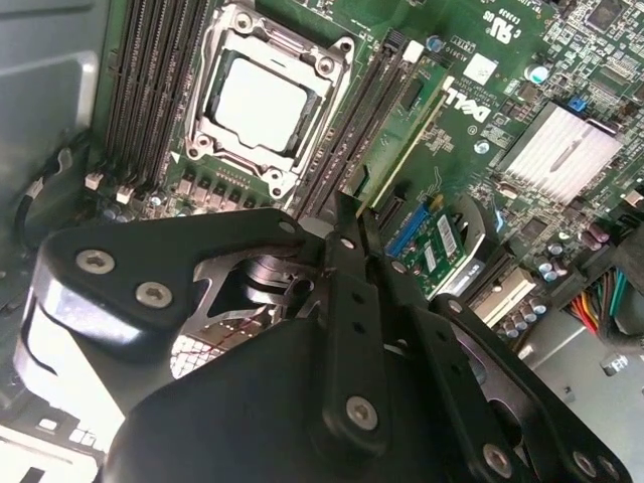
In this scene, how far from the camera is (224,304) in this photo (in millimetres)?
105

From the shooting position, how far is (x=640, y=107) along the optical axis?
205 millimetres

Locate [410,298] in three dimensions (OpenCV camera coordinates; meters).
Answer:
(0.026, 0.018, 0.117)

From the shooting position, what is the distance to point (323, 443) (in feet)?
0.20

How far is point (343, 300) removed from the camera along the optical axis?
92 millimetres

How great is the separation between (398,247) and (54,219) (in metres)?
0.22

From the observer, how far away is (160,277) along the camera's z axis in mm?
78

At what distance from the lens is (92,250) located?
0.08m

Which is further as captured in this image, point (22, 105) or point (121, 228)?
point (22, 105)

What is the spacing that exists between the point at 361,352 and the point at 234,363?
25mm

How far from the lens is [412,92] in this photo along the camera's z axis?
211 mm

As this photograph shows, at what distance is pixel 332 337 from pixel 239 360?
0.02 metres

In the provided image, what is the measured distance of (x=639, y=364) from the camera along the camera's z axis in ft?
0.69

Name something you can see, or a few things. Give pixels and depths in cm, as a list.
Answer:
- CPU socket [257, 100]: 21.6 cm

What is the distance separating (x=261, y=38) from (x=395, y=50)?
6.9cm

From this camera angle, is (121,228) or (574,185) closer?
(121,228)

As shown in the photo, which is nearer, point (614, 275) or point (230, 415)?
point (230, 415)

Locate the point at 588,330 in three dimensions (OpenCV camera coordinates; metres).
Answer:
(0.168, 0.058, 0.248)
